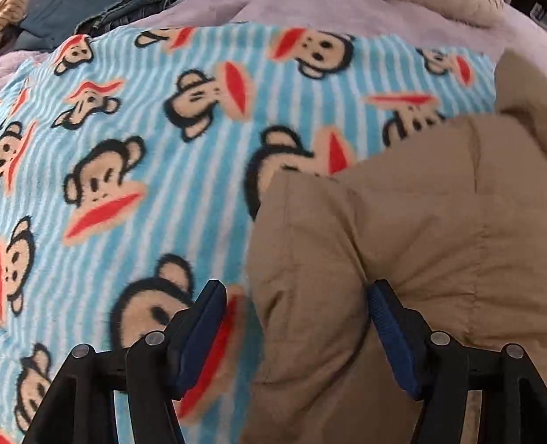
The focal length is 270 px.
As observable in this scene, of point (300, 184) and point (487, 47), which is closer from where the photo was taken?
point (300, 184)

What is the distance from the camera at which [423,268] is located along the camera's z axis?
100 mm

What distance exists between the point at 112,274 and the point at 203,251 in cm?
5.5

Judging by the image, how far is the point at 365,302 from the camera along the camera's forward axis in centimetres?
10.2

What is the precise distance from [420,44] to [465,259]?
0.275 metres

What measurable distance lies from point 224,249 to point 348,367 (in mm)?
83

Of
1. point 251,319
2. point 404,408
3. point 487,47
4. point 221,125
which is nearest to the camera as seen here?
point 404,408

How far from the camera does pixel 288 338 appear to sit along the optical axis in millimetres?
96

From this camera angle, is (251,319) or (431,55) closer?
(251,319)

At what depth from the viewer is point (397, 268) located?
0.338 feet

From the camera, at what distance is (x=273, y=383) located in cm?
9.4

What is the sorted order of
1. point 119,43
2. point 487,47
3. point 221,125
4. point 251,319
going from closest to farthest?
point 251,319 < point 221,125 < point 119,43 < point 487,47

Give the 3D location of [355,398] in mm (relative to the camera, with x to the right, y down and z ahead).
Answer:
(31, 71, 89)

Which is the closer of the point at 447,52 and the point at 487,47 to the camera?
the point at 447,52

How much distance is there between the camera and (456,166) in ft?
0.364

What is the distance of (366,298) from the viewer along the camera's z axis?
0.338 ft

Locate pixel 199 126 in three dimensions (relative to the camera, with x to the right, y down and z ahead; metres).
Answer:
(-0.050, -0.063, 0.170)

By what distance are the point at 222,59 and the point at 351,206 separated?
17.7 cm

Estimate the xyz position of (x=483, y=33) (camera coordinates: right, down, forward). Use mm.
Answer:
(361, -333, 281)

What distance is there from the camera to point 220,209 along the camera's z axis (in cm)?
14.7

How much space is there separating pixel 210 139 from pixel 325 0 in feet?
1.068

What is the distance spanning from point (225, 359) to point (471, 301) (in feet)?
0.375

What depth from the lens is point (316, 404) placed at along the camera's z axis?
93 millimetres
